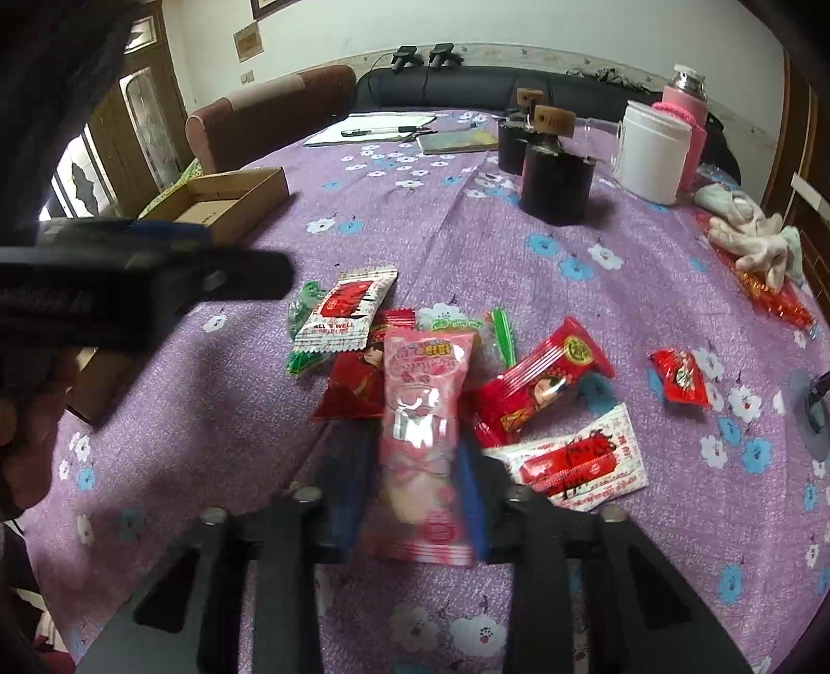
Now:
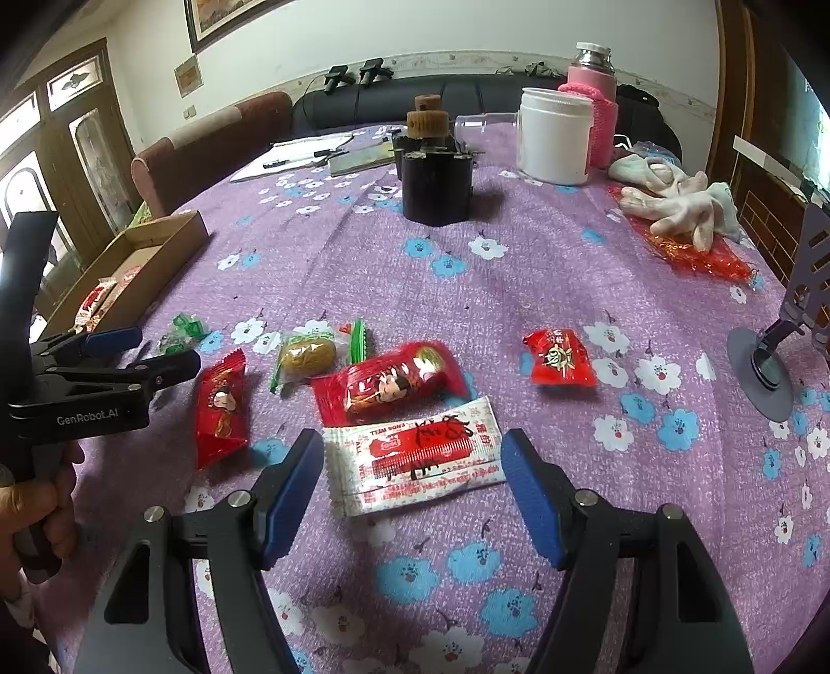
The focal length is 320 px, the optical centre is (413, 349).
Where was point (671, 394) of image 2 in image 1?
[752, 423]
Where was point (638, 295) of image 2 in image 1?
[734, 329]
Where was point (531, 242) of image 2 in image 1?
[643, 259]
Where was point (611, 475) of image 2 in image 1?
[711, 489]
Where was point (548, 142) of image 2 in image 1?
[649, 160]
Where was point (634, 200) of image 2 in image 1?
[722, 232]
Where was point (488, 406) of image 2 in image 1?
[626, 415]
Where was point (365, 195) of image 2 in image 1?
[472, 179]
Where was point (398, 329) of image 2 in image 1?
[536, 327]
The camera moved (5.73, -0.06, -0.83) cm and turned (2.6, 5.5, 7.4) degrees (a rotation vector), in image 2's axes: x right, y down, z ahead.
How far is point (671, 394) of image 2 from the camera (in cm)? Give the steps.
In image 1: (752, 423)
Lens distortion: too large to triangulate
Estimated depth ≈ 12.5 cm
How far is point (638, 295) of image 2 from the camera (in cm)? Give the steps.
In image 1: (734, 329)
Lens distortion: too large to triangulate
Estimated depth ≈ 15.5 cm
